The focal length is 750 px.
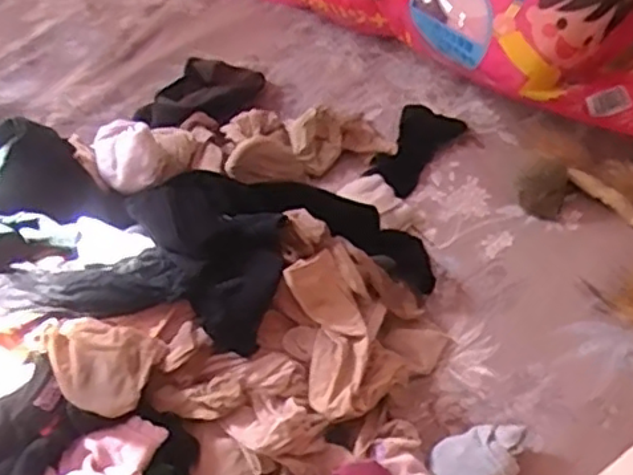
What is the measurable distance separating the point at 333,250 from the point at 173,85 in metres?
0.367

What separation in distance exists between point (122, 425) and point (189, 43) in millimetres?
613

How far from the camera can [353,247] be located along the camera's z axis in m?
0.681

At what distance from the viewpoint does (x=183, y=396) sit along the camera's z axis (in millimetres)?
575

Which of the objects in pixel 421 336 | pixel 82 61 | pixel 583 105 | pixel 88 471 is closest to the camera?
pixel 88 471

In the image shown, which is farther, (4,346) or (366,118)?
(366,118)

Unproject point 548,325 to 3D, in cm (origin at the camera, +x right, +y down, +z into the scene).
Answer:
(22.0, 8.4, 69.6)

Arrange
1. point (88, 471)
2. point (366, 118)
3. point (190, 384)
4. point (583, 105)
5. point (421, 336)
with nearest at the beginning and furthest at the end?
point (88, 471) < point (190, 384) < point (421, 336) < point (583, 105) < point (366, 118)

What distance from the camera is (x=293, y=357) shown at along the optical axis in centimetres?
61.4

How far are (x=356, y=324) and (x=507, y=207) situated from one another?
0.867 ft

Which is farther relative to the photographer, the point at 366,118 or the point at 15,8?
the point at 15,8

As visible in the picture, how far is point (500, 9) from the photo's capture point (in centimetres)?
74.1

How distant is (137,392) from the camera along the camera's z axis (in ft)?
1.808

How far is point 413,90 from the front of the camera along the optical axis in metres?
0.923

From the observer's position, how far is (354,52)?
98.0 cm

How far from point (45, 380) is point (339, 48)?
1.964 feet

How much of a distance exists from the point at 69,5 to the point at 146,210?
56.7cm

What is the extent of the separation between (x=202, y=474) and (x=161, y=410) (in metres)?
0.058

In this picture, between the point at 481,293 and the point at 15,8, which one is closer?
the point at 481,293

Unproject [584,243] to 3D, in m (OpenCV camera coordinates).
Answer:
(0.276, 0.006, 0.755)

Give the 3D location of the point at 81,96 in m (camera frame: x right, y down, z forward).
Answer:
(-0.297, -0.179, 0.970)

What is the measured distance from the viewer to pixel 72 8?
1.066 m

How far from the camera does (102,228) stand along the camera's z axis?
25.50 inches
